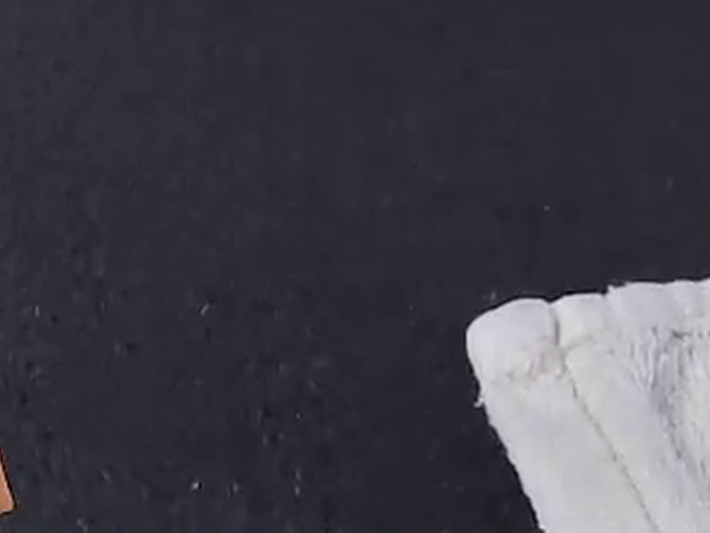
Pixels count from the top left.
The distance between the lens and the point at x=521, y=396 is 7.8 in.
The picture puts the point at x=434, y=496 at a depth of 7.6 in.
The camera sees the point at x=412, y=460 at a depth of 7.7 in.
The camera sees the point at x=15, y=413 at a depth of 7.7 in.
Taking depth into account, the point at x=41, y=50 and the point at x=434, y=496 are 4.0 in apart.
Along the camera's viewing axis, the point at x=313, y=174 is 8.4 in out.
